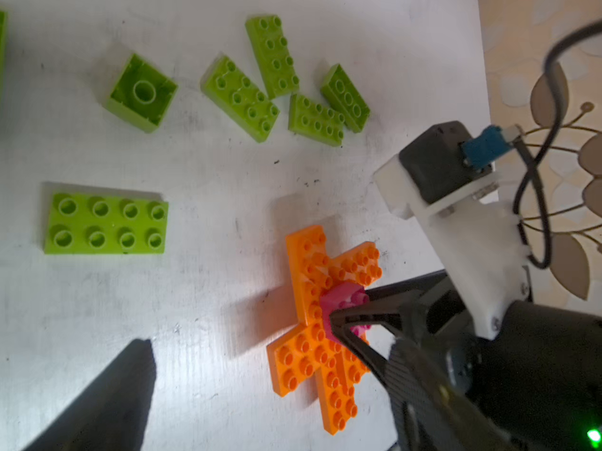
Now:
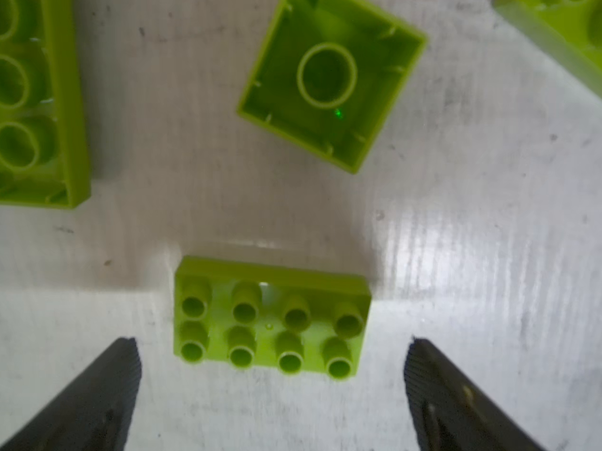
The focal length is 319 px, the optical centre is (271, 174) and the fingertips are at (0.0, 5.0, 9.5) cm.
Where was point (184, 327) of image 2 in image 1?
[55, 228]
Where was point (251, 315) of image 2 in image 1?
[105, 211]
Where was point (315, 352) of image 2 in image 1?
[141, 237]
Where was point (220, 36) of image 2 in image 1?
[87, 76]
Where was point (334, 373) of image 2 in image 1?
[153, 245]
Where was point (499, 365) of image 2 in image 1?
[232, 248]
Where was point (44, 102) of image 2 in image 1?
out of view
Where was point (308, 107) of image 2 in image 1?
[138, 103]
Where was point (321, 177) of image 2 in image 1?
[140, 145]
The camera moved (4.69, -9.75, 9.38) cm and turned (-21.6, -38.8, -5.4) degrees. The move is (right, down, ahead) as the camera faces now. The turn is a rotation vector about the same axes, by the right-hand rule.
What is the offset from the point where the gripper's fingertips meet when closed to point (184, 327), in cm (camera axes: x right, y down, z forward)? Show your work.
In image 1: (55, 228)
Lens distortion: small
Without the rotation = (55, 228) rotated by (21.6, 38.8, 5.4) degrees = (300, 95)
Parallax in y = 95 - 327 = -232 px
Pixels from centre = 95 - 174 = -79 px
Depth = (focal length × move down - pixels from centre × move ahead) / parallax = (319 × (-9.75) - (-79) × 9.38) / (-232) = (-3110.25 - (-741.02)) / (-232) = -2369.23 / (-232) = 10.2 cm
Right of the camera ≈ -2.8 cm
Down from the camera ≈ 4.6 cm
Offset = (right, down, depth) - fingertips = (-2.8, 4.6, 10.2) - (0.0, 5.0, 9.5) = (-2.8, -0.4, 0.7) cm
Would the fingertips close on that exact spot? maybe
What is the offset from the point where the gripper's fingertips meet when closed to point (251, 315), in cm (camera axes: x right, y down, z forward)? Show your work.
In image 1: (105, 211)
Lens distortion: small
Without the rotation = (105, 211) rotated by (21.6, 38.8, 5.4) degrees = (339, 82)
Parallax in y = 82 - 315 = -233 px
Pixels from centre = 82 - 174 = -92 px
Depth = (focal length × move down - pixels from centre × move ahead) / parallax = (319 × (-9.75) - (-92) × 9.38) / (-233) = (-3110.25 - (-862.96)) / (-233) = -2247.29 / (-233) = 9.6 cm
Right of the camera ≈ -0.6 cm
Down from the camera ≈ 4.0 cm
Offset = (right, down, depth) - fingertips = (-0.6, 4.0, 9.6) - (0.0, 5.0, 9.5) = (-0.6, -1.0, 0.1) cm
Would the fingertips close on that exact spot? maybe
